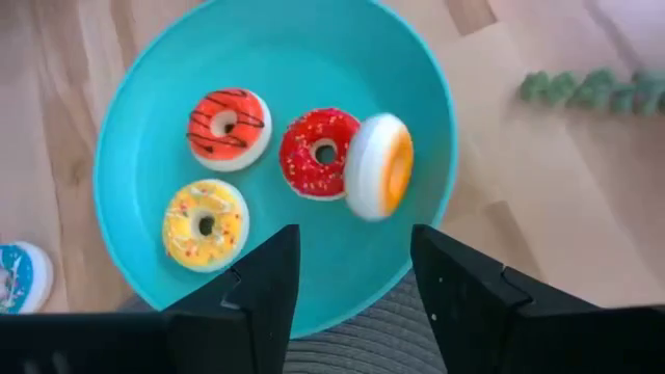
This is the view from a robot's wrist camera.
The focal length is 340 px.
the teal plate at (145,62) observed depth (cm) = 20
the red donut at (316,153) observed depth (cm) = 18
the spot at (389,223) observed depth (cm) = 17
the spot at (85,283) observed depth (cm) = 21
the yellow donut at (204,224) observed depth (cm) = 19
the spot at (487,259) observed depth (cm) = 8
